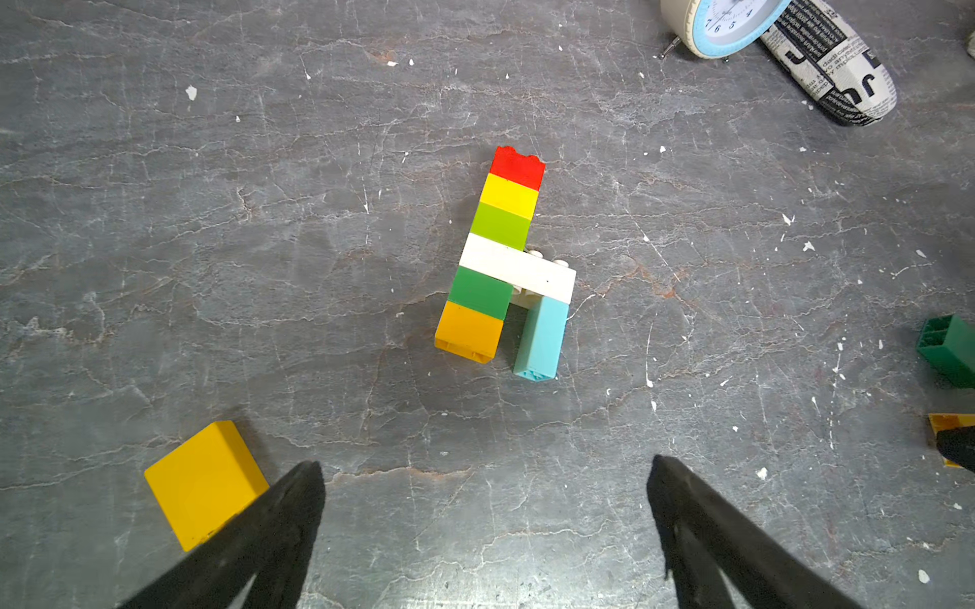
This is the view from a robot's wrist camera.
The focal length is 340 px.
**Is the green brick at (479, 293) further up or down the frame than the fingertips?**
The green brick at (479, 293) is further up in the frame.

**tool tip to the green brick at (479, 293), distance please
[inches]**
4 in from the fingertips.

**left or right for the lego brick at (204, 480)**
Left, judging by the image.

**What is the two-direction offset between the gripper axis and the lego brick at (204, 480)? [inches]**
You'd move 5 in to the left and 2 in down.

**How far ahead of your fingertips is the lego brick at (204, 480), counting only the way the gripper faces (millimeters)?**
That'd be 38 mm.

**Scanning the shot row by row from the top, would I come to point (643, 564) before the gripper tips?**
No.

